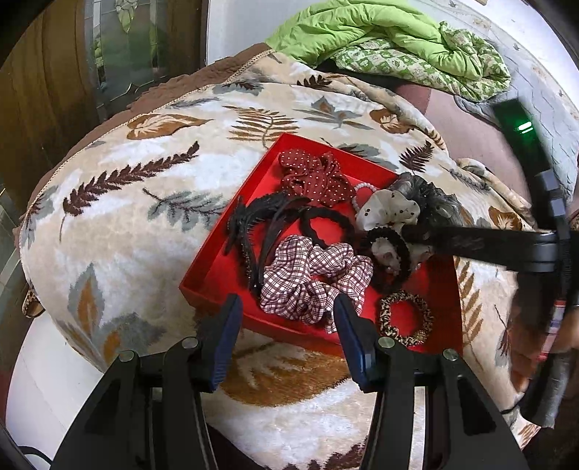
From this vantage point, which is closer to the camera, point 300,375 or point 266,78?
point 300,375

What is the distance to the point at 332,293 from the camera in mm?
152

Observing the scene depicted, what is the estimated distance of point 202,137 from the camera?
0.300 m

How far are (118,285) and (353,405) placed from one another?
22.4cm

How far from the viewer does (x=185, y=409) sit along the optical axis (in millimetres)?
42

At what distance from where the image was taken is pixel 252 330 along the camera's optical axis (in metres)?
0.153

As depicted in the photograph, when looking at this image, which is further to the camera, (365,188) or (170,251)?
(365,188)

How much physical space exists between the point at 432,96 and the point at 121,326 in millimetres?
780

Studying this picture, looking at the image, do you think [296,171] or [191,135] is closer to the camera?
[296,171]

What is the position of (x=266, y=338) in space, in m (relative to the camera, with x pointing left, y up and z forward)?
(0.017, -0.077, 0.154)

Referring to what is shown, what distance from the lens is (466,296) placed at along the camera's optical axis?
20.6 cm

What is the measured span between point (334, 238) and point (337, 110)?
387 millimetres

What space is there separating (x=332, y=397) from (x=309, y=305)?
0.078 metres

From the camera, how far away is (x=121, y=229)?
188 mm

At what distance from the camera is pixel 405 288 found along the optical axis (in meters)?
0.199

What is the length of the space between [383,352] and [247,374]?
112 mm

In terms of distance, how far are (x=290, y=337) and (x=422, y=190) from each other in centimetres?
23.0

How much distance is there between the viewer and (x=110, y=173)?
0.228 meters

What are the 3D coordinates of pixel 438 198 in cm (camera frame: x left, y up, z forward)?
(-17.5, 4.4, 22.1)

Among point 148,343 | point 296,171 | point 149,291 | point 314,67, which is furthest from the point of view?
point 314,67

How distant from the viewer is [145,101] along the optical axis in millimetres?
366

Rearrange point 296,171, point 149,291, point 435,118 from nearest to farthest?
point 149,291 → point 296,171 → point 435,118

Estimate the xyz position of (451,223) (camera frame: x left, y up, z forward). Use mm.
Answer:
(-176, 14, 198)
